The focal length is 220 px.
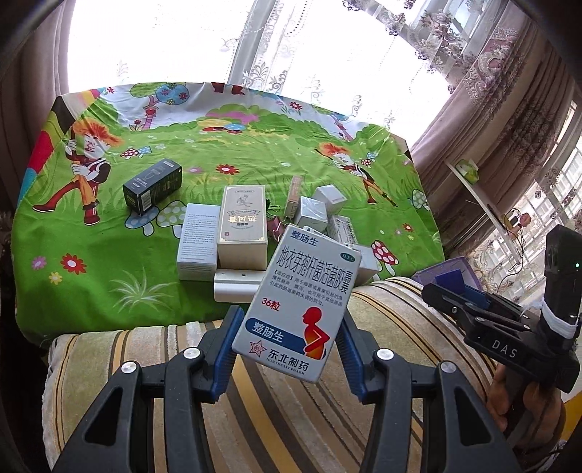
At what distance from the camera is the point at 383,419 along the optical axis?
0.05 m

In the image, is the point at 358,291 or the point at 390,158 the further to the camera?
the point at 390,158

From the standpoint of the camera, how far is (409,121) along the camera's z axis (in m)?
0.86

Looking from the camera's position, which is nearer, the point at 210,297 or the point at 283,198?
the point at 210,297

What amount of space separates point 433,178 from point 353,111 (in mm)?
633

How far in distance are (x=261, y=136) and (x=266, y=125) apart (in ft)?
0.24

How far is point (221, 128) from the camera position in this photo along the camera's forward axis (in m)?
0.46

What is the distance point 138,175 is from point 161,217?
69 millimetres

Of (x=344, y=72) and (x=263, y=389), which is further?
(x=344, y=72)

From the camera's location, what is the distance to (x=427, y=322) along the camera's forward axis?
193 mm

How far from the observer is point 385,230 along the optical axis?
1.360ft

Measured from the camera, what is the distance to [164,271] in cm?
22.3

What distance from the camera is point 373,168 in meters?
0.58

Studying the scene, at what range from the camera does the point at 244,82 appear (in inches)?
22.39

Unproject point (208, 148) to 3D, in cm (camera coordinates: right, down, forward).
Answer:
(-15.4, -20.4, 39.1)

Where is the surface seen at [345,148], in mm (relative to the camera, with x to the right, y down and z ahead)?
(174, -306, 604)

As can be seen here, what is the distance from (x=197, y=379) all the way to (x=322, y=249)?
0.08m

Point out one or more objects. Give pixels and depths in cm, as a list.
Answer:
- black box [153, 186]: 24.2 cm
- white medicine box [298, 302]: 9.5 cm
- beige box [242, 227]: 22.7 cm
- bright green cartoon cloth [109, 262]: 20.0 cm
